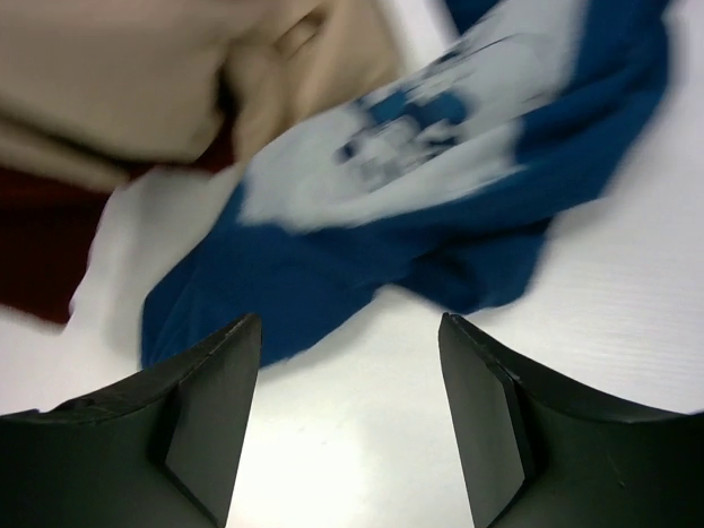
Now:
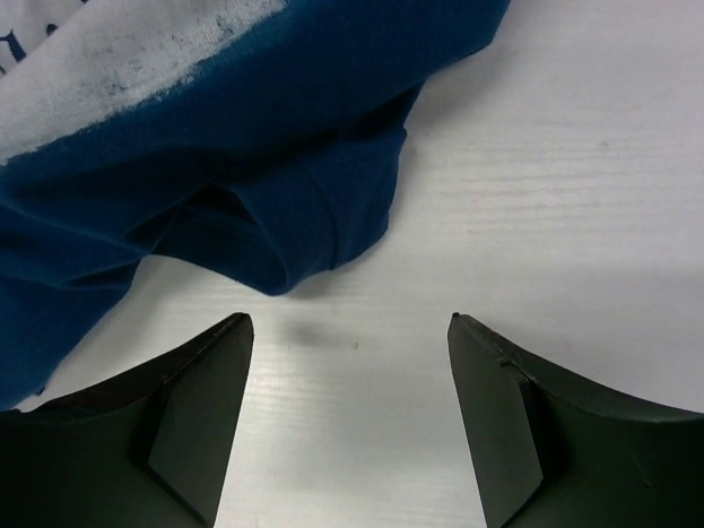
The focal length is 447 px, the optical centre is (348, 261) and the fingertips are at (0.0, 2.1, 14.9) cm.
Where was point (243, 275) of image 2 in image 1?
[447, 300]
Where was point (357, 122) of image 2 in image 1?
[524, 228]
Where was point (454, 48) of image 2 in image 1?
[588, 196]
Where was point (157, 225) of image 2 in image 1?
[411, 263]
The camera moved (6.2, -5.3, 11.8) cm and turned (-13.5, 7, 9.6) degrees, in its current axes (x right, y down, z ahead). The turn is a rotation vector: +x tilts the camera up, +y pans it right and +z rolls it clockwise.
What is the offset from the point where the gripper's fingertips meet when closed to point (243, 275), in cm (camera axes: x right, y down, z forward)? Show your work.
In image 1: (447, 300)
Lens distortion: small
Without the rotation = (447, 300) rotated by (13.5, -7, -9.6) degrees = (388, 182)
Parallax in x = 388 - 243 = 145 px
Pixels from centre = 388 - 348 = 40 px
Depth = (focal length * move right - pixels from centre * move ahead) / parallax = (447 * 6.2 - 40 * 11.8) / 145 = (2771.4 - 472) / 145 = 2299.4 / 145 = 15.9 cm
Right of the camera = (x - centre x) * depth / focal length = (243 - 348) * 15.9 / 447 = -3.7 cm
Down from the camera = (y - centre y) * depth / focal length = (275 - 261) * 15.9 / 447 = 0.5 cm
Offset = (right, down, depth) - fingertips = (-3.7, 0.5, 15.9) - (0.0, 2.1, 14.9) = (-3.7, -1.6, 1.0) cm
Between the fingers? no
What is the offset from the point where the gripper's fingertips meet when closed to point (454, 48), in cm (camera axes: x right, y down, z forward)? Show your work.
In image 1: (588, 196)
Lens distortion: small
Without the rotation = (588, 196) rotated by (13.5, -7, -9.6) degrees = (513, 53)
Parallax in x = 513 - 454 = 59 px
Pixels from centre = 513 - 348 = 165 px
Depth = (focal length * move right - pixels from centre * move ahead) / parallax = (447 * 6.2 - 165 * 11.8) / 59 = (2771.4 - 1947) / 59 = 824.4 / 59 = 14.0 cm
Right of the camera = (x - centre x) * depth / focal length = (454 - 348) * 14.0 / 447 = 3.3 cm
Down from the camera = (y - centre y) * depth / focal length = (48 - 261) * 14.0 / 447 = -6.7 cm
Offset = (right, down, depth) - fingertips = (3.3, -6.7, 14.0) - (0.0, 2.1, 14.9) = (3.3, -8.8, -0.9) cm
Between the fingers? no
